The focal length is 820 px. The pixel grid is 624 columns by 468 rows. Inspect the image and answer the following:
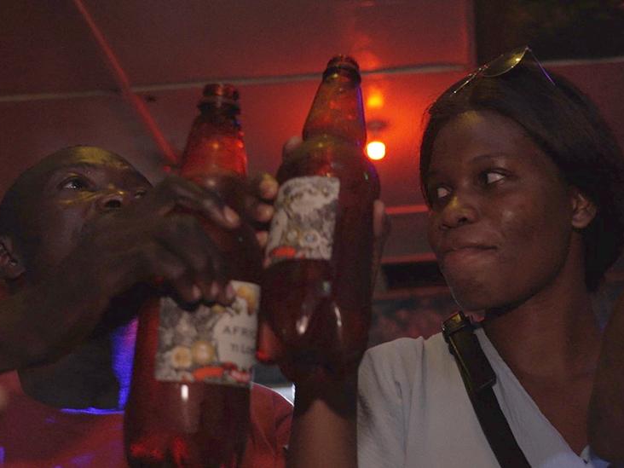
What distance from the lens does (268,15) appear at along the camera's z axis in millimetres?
2240

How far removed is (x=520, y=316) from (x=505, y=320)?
2cm

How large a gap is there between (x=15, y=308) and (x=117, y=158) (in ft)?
1.91

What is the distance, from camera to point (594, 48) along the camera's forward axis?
2447mm

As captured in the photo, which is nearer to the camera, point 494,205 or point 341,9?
point 494,205

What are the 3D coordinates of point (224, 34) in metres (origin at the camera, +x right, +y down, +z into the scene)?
(-0.25, -0.56, 2.32)

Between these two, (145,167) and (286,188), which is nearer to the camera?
(286,188)

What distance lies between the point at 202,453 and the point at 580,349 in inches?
23.6

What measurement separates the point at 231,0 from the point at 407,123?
0.92m

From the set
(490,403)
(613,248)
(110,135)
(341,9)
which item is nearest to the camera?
(490,403)

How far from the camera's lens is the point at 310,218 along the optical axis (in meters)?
0.70

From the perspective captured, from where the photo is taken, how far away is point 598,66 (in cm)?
256

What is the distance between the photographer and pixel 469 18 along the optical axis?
2.28 m

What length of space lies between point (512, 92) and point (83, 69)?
66.9 inches

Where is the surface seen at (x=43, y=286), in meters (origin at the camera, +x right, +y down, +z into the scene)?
(-0.24, 0.05, 0.73)

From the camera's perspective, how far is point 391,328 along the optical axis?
14.8 feet

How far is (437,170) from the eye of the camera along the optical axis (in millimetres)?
1084

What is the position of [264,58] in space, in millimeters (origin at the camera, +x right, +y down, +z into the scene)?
(-140, -520, 2441)

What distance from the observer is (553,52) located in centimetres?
247

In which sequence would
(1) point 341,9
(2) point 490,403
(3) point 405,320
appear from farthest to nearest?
1. (3) point 405,320
2. (1) point 341,9
3. (2) point 490,403

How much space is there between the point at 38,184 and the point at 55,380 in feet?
1.05

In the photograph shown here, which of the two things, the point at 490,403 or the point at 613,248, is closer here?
the point at 490,403

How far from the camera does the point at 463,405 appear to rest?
40.7 inches
